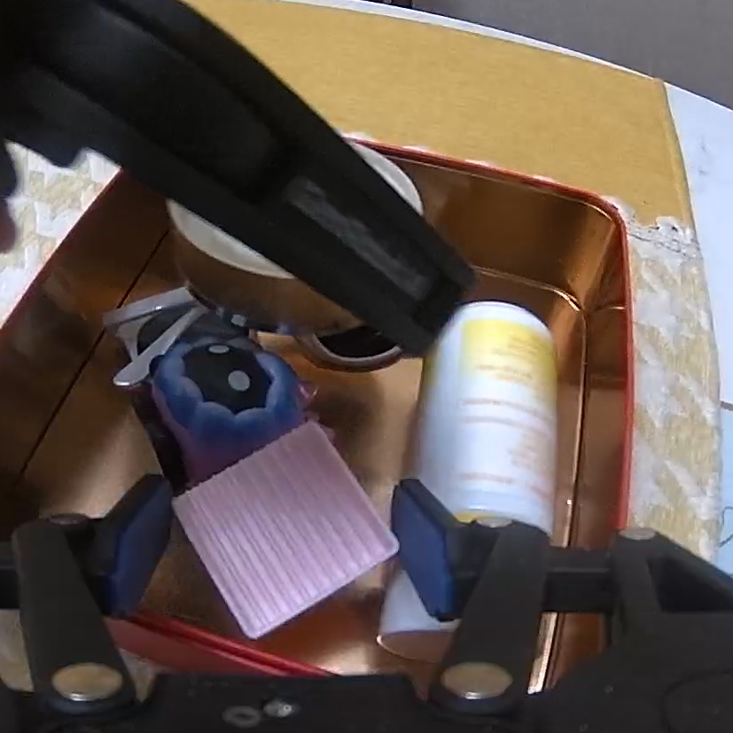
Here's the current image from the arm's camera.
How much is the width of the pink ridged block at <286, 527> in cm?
3.9 centimetres
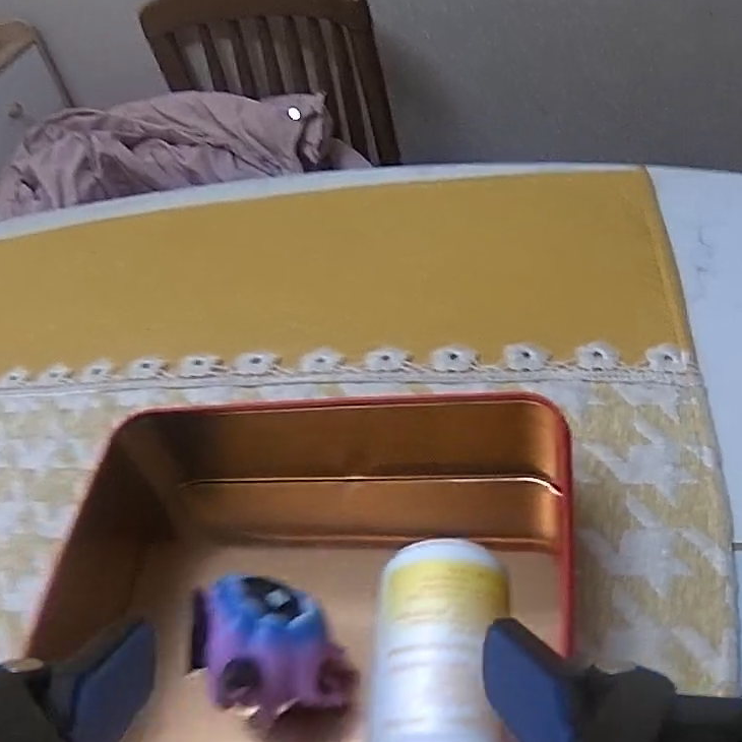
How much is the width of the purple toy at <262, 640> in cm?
4.3 centimetres
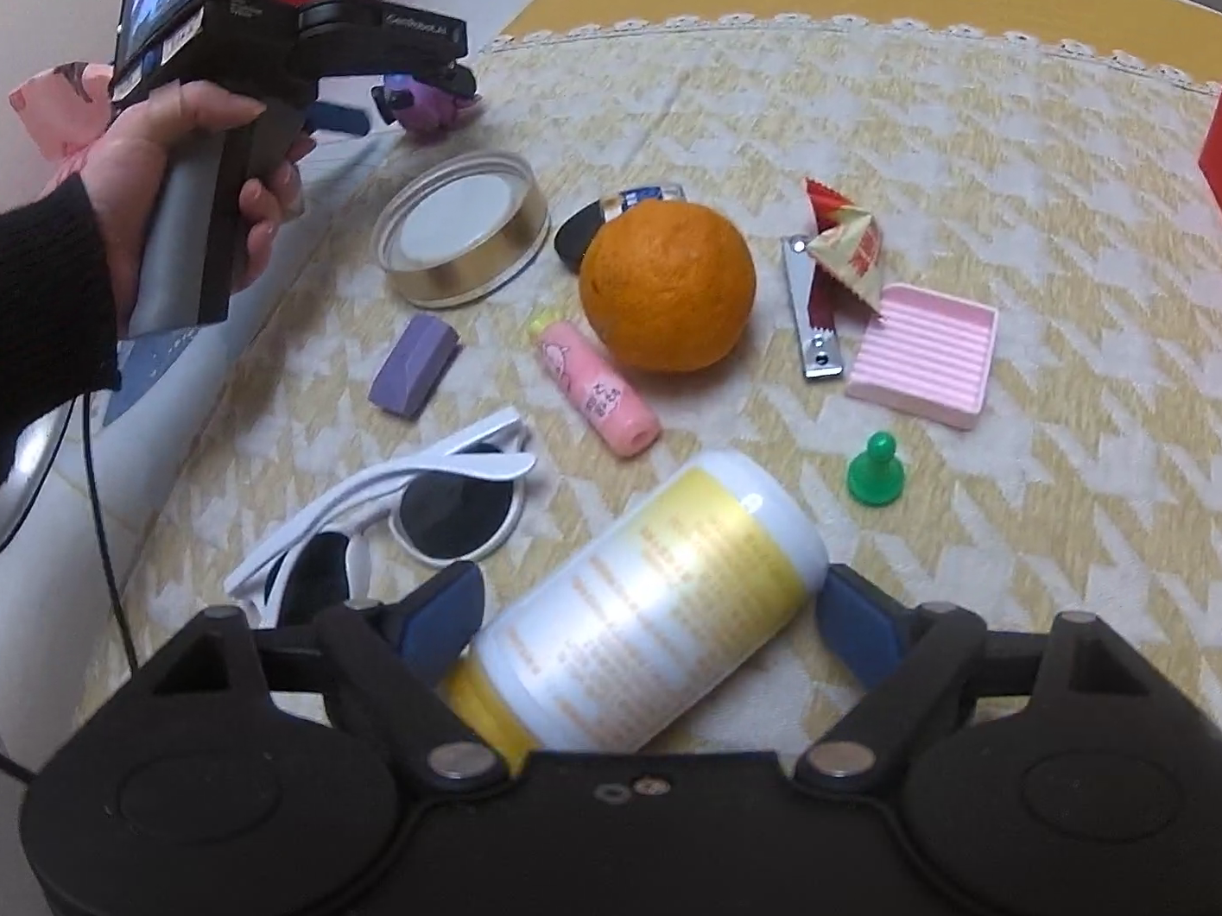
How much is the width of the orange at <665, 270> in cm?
5.1 centimetres
